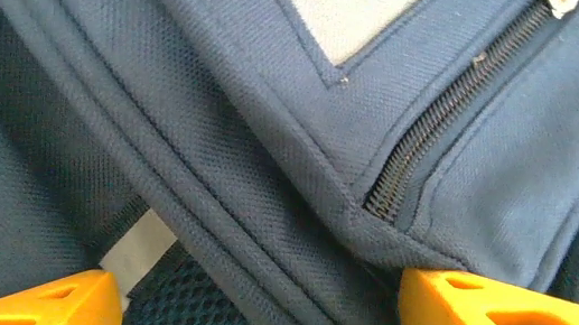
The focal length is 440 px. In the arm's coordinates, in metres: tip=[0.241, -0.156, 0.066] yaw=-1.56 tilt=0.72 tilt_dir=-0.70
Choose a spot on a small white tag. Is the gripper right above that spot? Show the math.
Small white tag: pixel (139, 252)
Going straight down, the gripper lands at: (261, 291)
Error right in the image ≈ -0.021 m
Error up in the image ≈ 0.006 m
Image right, in the arm's axes = (cos(yaw), sin(yaw)) = (cos(-1.56), sin(-1.56)) = (0.011, -1.000)
Image up, in the arm's axes = (-sin(yaw), cos(yaw)) = (1.000, 0.011)
Move = error right × image right + error up × image up = -0.021 × (0.011, -1.000) + 0.006 × (1.000, 0.011) = (0.006, 0.021) m
Target = tip + move = (0.241, -0.156) + (0.006, 0.021) = (0.247, -0.135) m
Distance to move = √(0.006² + 0.021²) = 0.022 m
Lined up (within 0.02 m)? 0.022 ≥ 0.02, so no
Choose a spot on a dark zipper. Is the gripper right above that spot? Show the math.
Dark zipper: pixel (439, 112)
Going straight down, the gripper lands at: (261, 291)
Error right in the image ≈ 0.045 m
Error up in the image ≈ 0.040 m
Image right, in the arm's axes = (cos(yaw), sin(yaw)) = (cos(-1.56), sin(-1.56)) = (0.011, -1.000)
Image up, in the arm's axes = (-sin(yaw), cos(yaw)) = (1.000, 0.011)
Move = error right × image right + error up × image up = 0.045 × (0.011, -1.000) + 0.040 × (1.000, 0.011) = (0.040, -0.045) m
Target = tip + move = (0.241, -0.156) + (0.040, -0.045) = (0.281, -0.201) m
Distance to move = √(0.040² + (-0.045)²) = 0.060 m
Lined up (within 0.02 m)? 0.060 ≥ 0.02, so no
